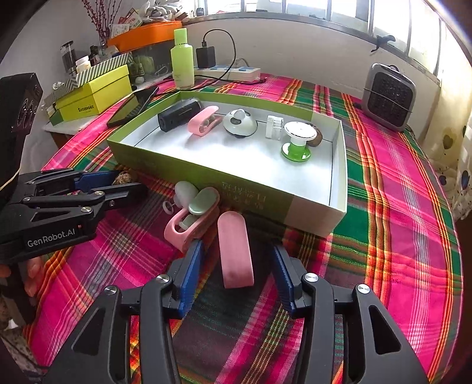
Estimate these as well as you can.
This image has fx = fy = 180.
1. width of the pink case?
approx. 18 mm
2. So how far is the pink clip at column 189, row 224 from the pink case at column 236, row 247?
approx. 38 mm
3. Camera-to-pink clip range?
approx. 121 mm
4. The pink case is how far from the camera?
approx. 104 mm
